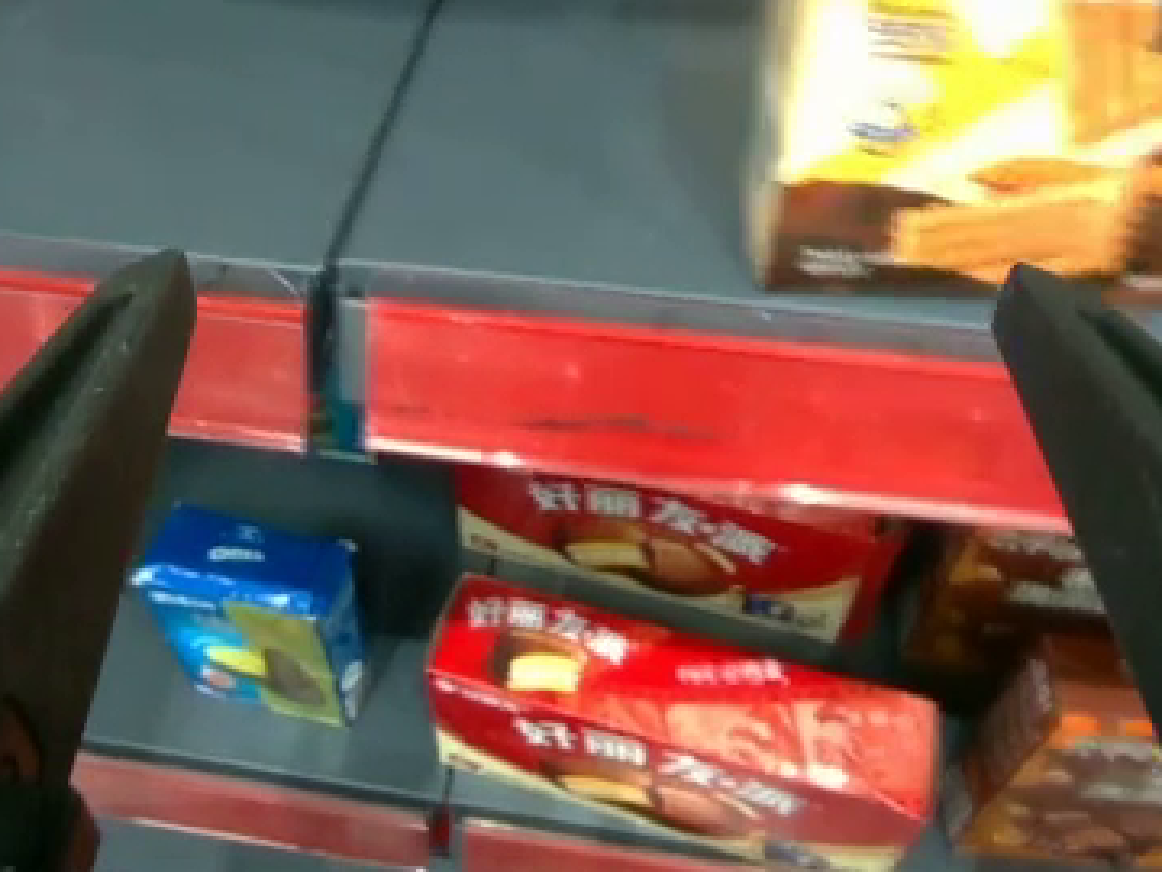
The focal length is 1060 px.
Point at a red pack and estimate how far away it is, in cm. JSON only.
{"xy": [750, 754], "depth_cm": 49.5}
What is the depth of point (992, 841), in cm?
54.1
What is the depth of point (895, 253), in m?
0.25
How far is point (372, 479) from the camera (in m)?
0.70
